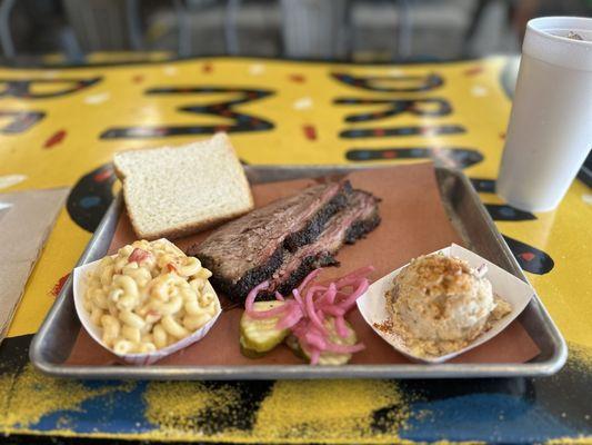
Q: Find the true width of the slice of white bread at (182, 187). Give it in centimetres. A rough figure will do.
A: 10 centimetres.
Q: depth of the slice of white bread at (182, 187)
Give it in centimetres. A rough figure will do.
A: 58 centimetres.
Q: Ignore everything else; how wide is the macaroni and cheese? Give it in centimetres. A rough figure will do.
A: 8 centimetres.
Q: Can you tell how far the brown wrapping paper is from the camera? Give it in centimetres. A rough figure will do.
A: 53 centimetres.
